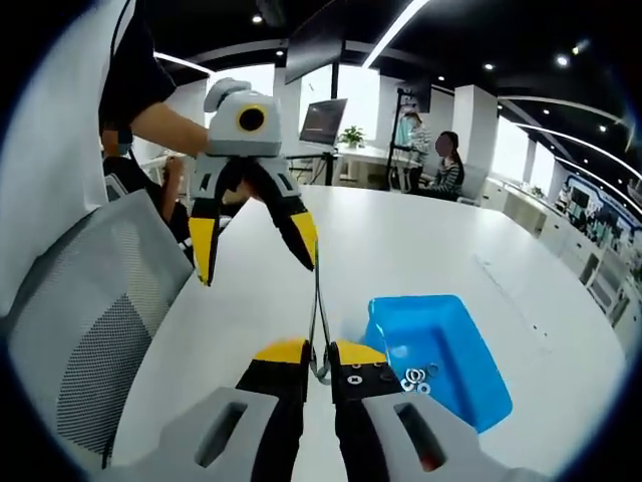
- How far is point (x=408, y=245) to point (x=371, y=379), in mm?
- My estimate is 398 mm.
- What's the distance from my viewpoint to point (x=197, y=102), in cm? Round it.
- I'd say 341 cm.
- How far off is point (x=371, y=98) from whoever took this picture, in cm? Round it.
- It's about 354 cm away.
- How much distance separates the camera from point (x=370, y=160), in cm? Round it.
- Approximately 205 cm.
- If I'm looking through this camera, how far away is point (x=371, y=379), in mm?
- 70 mm from the camera.
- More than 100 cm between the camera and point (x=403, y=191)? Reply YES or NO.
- YES
